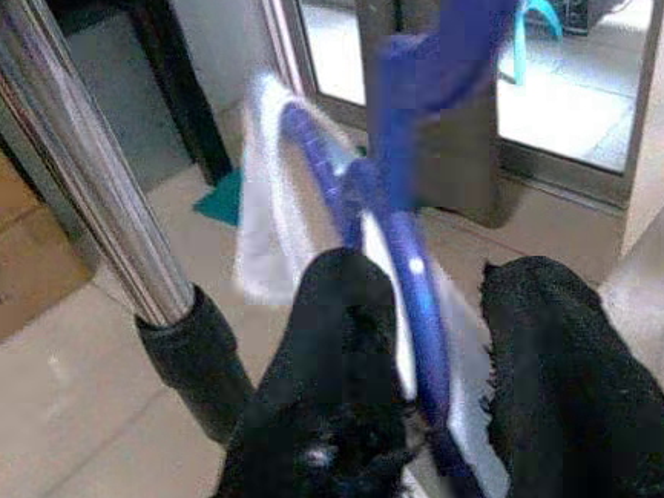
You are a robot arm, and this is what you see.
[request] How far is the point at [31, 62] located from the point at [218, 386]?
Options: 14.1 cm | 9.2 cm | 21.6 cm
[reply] 14.1 cm
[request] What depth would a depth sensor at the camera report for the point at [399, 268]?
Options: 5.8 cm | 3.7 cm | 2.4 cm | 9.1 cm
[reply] 9.1 cm
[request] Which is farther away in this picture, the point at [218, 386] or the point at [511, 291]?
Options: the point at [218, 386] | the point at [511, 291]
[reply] the point at [218, 386]
